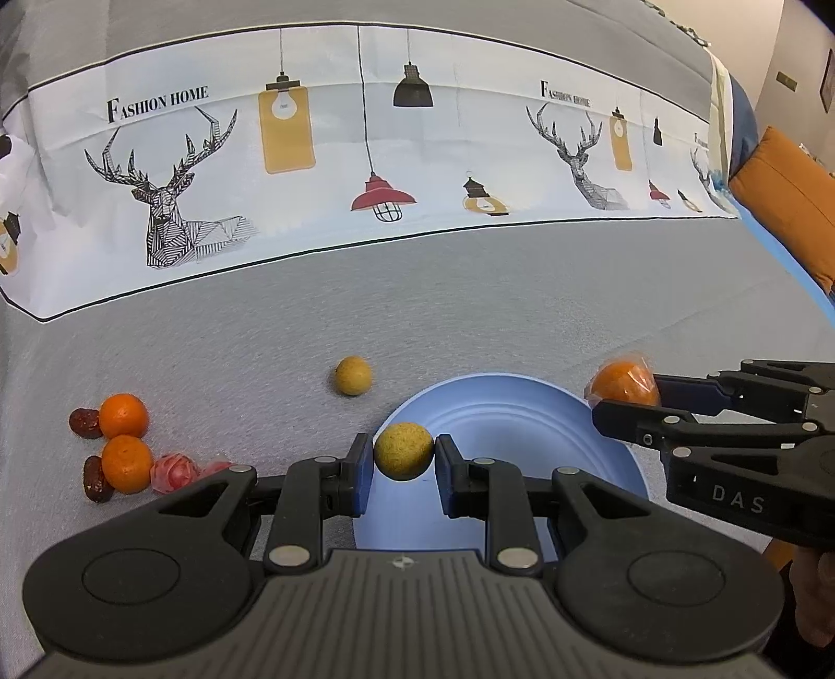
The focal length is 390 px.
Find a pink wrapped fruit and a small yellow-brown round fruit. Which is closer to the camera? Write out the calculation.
Pink wrapped fruit: at (174, 471), depth ≈ 19.3 cm
Small yellow-brown round fruit: at (402, 449), depth ≈ 14.3 cm
Depths: 14.3 < 19.3
Closer: small yellow-brown round fruit
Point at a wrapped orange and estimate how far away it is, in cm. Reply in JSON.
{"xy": [624, 384], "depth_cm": 17.3}
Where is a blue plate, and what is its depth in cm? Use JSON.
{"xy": [522, 418], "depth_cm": 27.3}
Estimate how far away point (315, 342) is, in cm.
30.7
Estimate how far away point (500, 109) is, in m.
0.49
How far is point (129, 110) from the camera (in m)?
0.30
